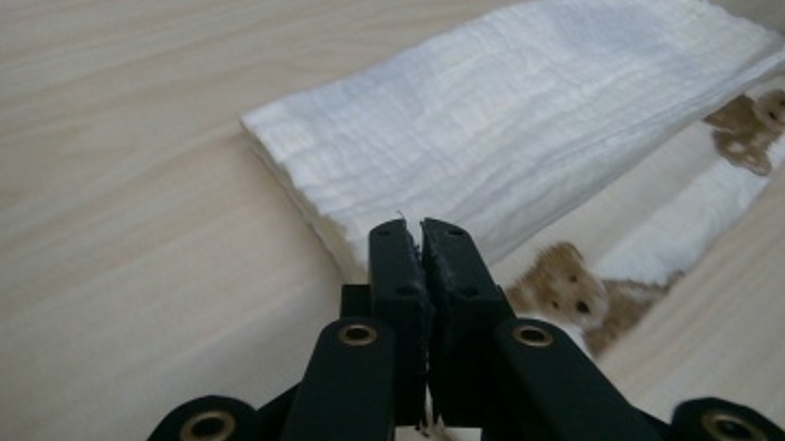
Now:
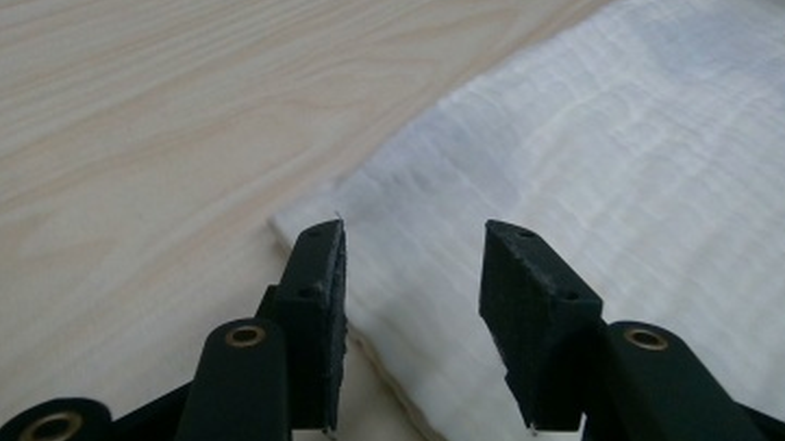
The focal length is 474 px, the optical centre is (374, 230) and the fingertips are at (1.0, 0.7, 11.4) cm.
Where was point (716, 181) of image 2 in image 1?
[583, 115]
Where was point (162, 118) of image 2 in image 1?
[179, 69]
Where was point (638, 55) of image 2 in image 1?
[545, 29]
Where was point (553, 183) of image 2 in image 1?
[452, 105]
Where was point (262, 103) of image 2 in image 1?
[259, 65]
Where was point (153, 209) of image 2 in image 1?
[166, 129]
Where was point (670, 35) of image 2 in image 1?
[577, 19]
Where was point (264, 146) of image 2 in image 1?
[256, 94]
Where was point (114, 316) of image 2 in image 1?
[128, 197]
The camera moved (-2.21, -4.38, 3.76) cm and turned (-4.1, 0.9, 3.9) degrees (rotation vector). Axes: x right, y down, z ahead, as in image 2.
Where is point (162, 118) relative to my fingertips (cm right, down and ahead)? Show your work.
Same point in image 1: (179, 69)
Lens distortion: small
Without the rotation = (179, 69) rotated by (4.1, -0.9, -3.9) degrees = (153, 43)
Shift in y = 43 - 118 = -75 px
Pixels from centre = 43 - 230 = -187 px
Depth = (focal length × move down - pixels from centre × move ahead) / shift = (474 × (-4.38) - (-187) × 3.76) / (-75) = (-2076.12 - (-703.12)) / (-75) = -1373 / (-75) = 18.3 cm
Right of the camera = (x - centre x) × depth / focal length = (162 - 374) × 18.3 / 474 = -8.2 cm
Down from the camera = (y - centre y) × depth / focal length = (118 - 230) × 18.3 / 474 = -4.3 cm
From the fingertips = (right, down, depth) - fingertips = (-8.2, -4.3, 18.3) - (1.0, 0.7, 11.4) = (-9.2, -5.0, 6.9) cm
Between the fingers? no
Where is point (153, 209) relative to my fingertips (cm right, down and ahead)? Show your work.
Same point in image 1: (166, 129)
Lens distortion: small
Without the rotation = (166, 129) rotated by (4.1, -0.9, -3.9) degrees = (146, 107)
Shift in y = 107 - 209 = -102 px
Pixels from centre = 107 - 230 = -123 px
Depth = (focal length × move down - pixels from centre × move ahead) / shift = (474 × (-4.38) - (-123) × 3.76) / (-102) = (-2076.12 - (-462.48)) / (-102) = -1613.64 / (-102) = 15.8 cm
Right of the camera = (x - centre x) × depth / focal length = (153 - 374) × 15.8 / 474 = -7.4 cm
Down from the camera = (y - centre y) × depth / focal length = (209 - 230) × 15.8 / 474 = -0.7 cm
From the fingertips = (right, down, depth) - fingertips = (-7.4, -0.7, 15.8) - (1.0, 0.7, 11.4) = (-8.4, -1.4, 4.4) cm
Between the fingers? no
